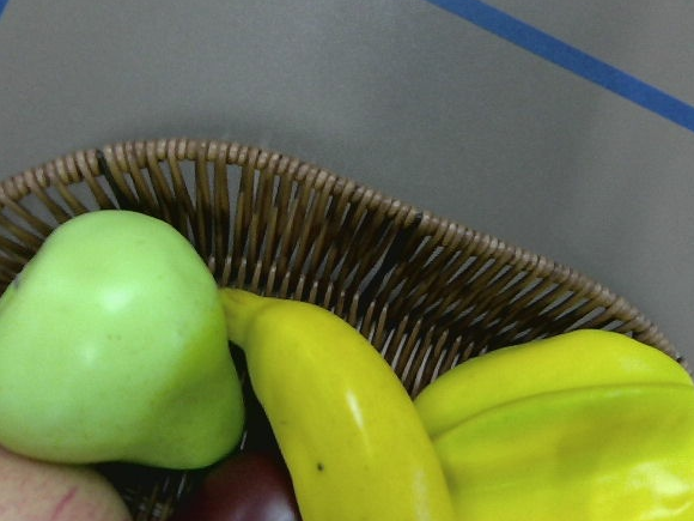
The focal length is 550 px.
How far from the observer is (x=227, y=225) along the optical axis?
200mm

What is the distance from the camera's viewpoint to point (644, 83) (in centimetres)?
23.9

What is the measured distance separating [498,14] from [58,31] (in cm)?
17.5

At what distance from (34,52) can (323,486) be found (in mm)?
188

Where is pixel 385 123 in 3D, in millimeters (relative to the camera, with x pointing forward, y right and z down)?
(224, 16, -55)

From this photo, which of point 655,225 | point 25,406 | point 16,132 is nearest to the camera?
point 25,406

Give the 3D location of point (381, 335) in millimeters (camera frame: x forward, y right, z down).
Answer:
(217, 13, 30)

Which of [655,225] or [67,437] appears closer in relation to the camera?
[67,437]

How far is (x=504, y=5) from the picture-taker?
0.230 metres

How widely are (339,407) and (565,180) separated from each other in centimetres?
15.3

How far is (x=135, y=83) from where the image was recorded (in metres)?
0.210

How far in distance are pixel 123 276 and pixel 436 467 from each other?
96mm

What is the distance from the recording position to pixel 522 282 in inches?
7.59

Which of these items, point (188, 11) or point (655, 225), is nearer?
point (188, 11)

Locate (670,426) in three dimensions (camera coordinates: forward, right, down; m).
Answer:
(0.160, 0.093, 0.048)

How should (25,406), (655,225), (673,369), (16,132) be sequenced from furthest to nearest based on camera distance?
(655,225), (16,132), (673,369), (25,406)

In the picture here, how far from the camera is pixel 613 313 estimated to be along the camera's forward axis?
0.192 metres

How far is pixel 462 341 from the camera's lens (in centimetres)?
22.1

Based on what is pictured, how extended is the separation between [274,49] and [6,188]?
109mm

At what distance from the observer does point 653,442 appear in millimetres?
159

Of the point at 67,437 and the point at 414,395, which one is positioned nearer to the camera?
the point at 67,437

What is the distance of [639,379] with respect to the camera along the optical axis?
16.9 centimetres

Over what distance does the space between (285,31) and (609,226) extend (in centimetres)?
15.8
